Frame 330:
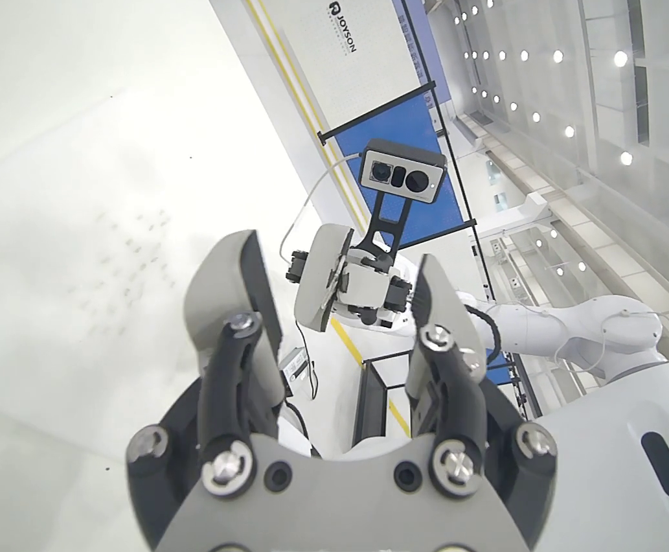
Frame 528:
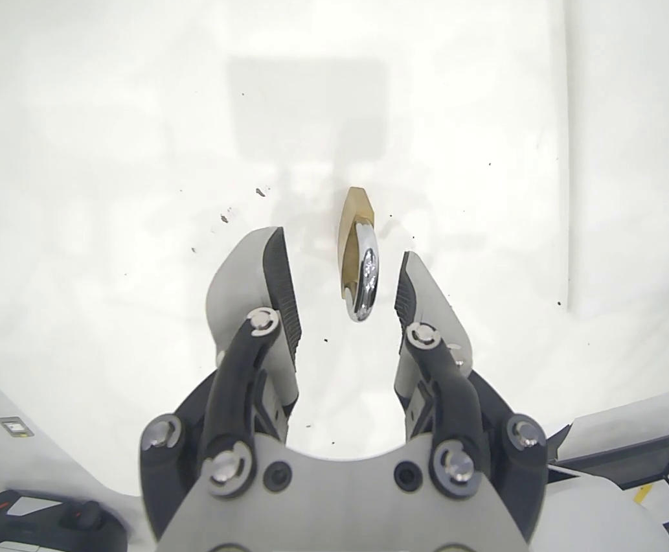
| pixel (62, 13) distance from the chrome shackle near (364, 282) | 0.16 m |
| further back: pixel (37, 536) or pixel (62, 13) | pixel (37, 536) |
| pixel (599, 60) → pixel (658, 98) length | 0.04 m |
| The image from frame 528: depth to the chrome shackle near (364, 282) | 0.11 m |
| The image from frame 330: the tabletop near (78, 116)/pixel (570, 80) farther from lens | pixel (570, 80) |
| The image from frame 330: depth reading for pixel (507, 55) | 6.07 m |
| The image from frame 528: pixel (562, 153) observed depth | 0.14 m |
